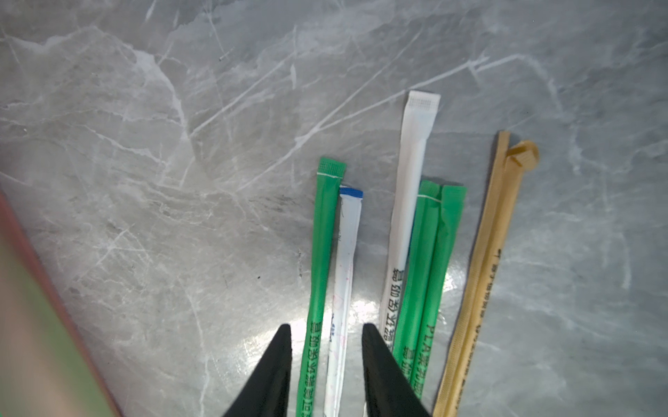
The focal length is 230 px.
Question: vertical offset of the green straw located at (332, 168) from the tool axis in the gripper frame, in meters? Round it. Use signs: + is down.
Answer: -0.05

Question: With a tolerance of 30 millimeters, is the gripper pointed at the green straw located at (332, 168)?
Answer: No

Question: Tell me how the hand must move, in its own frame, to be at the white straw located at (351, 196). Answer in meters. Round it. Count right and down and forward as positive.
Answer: [0.01, -0.04, 0.05]

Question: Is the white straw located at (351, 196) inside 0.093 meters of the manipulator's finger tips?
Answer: Yes

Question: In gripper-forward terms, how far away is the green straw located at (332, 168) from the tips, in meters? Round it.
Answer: 0.05

